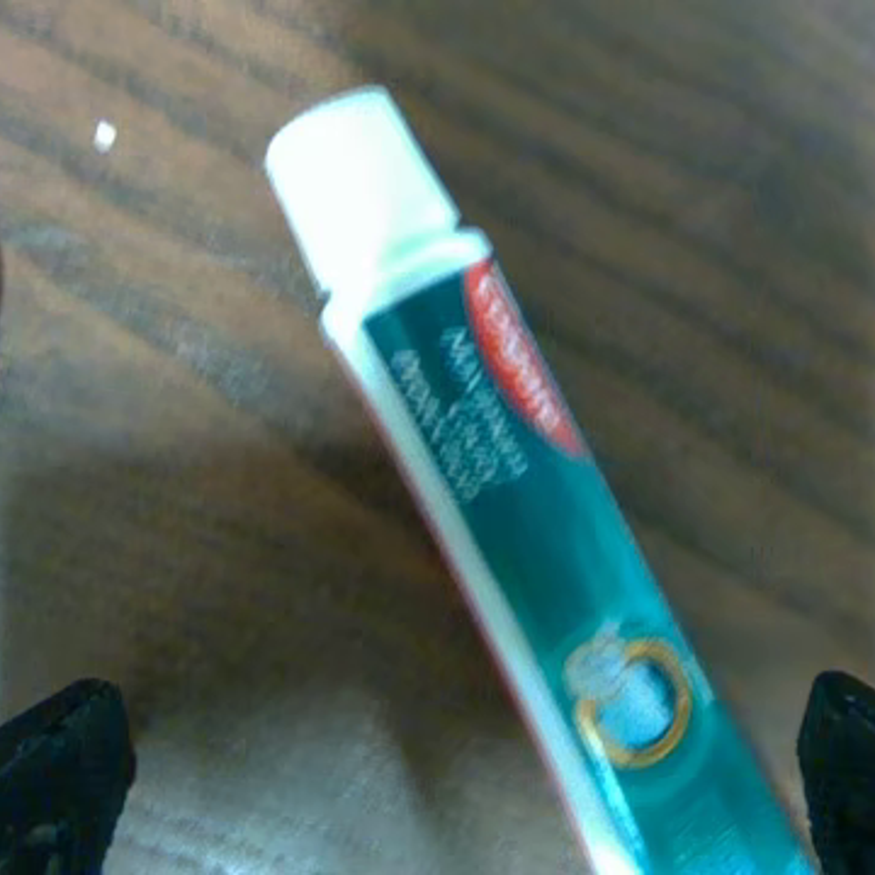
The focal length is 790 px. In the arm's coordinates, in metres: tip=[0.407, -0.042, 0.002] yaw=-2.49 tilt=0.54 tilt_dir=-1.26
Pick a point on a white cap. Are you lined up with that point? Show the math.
White cap: pixel (351, 173)
Spot straight below the gripper: (421, 691)
Error right in the picture ~ -0.012 m
Error up in the picture ~ 0.062 m
Picture right, in the arm's axes = (cos(yaw), sin(yaw)) = (cos(-2.49), sin(-2.49)) = (-0.795, -0.606)
Picture up, in the arm's axes = (-sin(yaw), cos(yaw)) = (0.606, -0.795)
Move = error right * picture right + error up * picture up = -0.012 * (-0.795, -0.606) + 0.062 * (0.606, -0.795) = (0.047, -0.042) m
New position = tip + move = (0.407, -0.042) + (0.047, -0.042) = (0.454, -0.084) m
Length of the move = sqrt(0.047**2 + (-0.042)**2) = 0.063 m
Lined up (within 0.02 m)? 0.063 >= 0.02, so no
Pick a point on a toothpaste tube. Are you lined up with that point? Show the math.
Toothpaste tube: pixel (664, 788)
Spot straight below the gripper: (421, 691)
Error right in the picture ~ 0.027 m
Error up in the picture ~ -0.009 m
Picture right, in the arm's axes = (cos(yaw), sin(yaw)) = (cos(-2.49), sin(-2.49)) = (-0.795, -0.606)
Picture up, in the arm's axes = (-sin(yaw), cos(yaw)) = (0.606, -0.795)
Move = error right * picture right + error up * picture up = 0.027 * (-0.795, -0.606) + (-0.009) * (0.606, -0.795) = (-0.027, -0.009) m
New position = tip + move = (0.407, -0.042) + (-0.027, -0.009) = (0.380, -0.051) m
Length of the move = sqrt((-0.027)**2 + (-0.009)**2) = 0.028 m
Lined up (within 0.02 m)? 0.028 >= 0.02, so no
